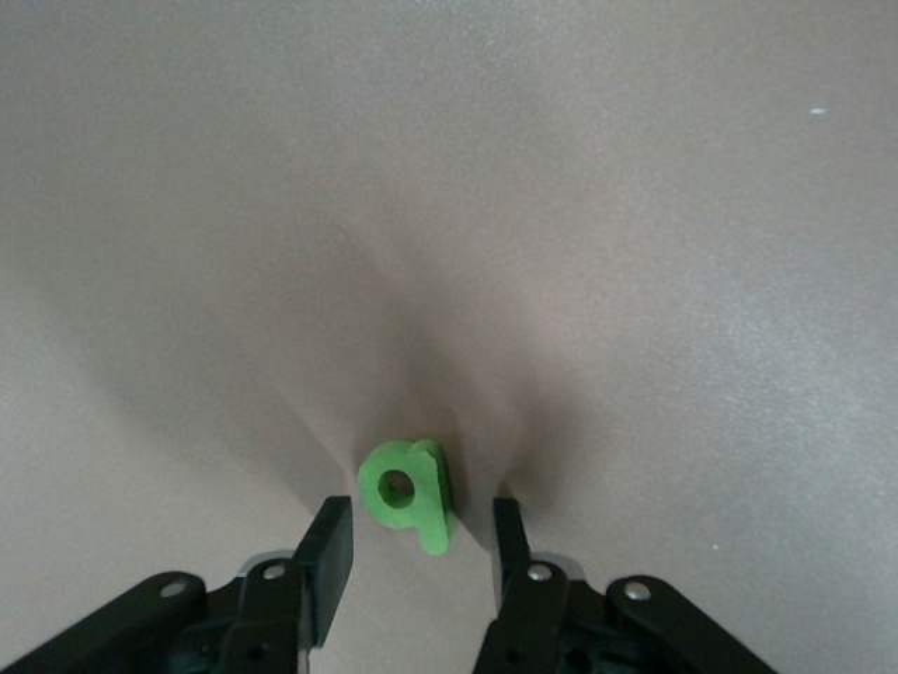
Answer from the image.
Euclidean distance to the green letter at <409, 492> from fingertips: 1 inch.
